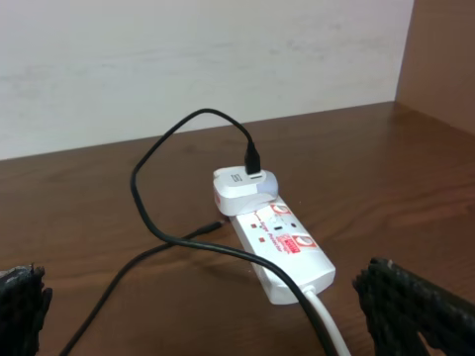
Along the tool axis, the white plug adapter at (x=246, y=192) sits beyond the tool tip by 9.0 inches.
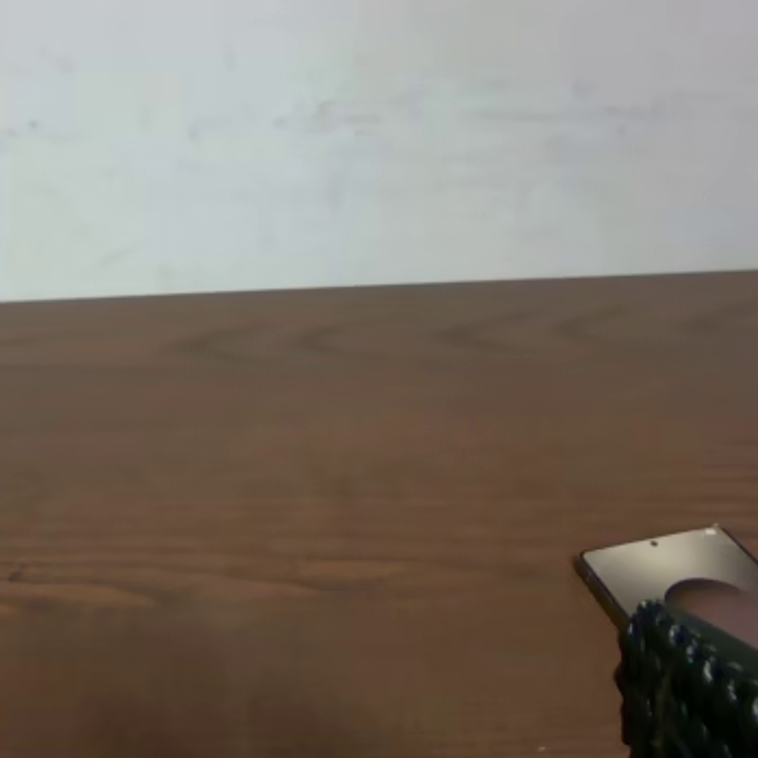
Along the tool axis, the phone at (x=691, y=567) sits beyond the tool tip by 7.4 inches.
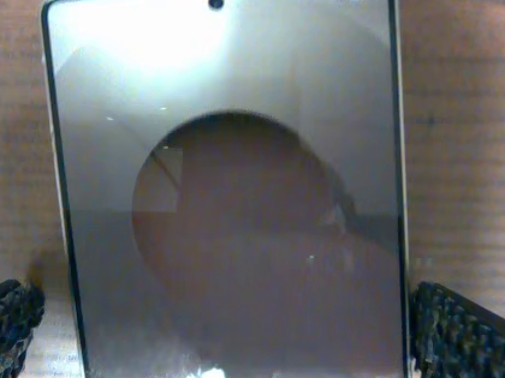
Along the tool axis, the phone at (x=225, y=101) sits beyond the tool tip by 0.6 inches.
